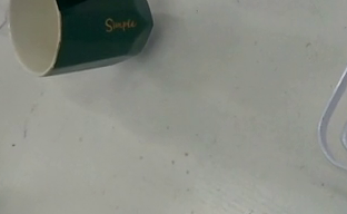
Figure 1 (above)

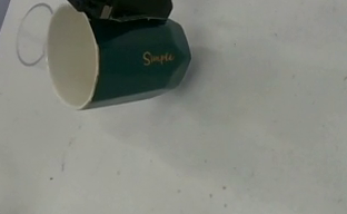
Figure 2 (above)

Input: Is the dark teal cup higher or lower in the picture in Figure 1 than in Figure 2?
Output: higher
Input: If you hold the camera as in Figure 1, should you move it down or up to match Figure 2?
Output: up
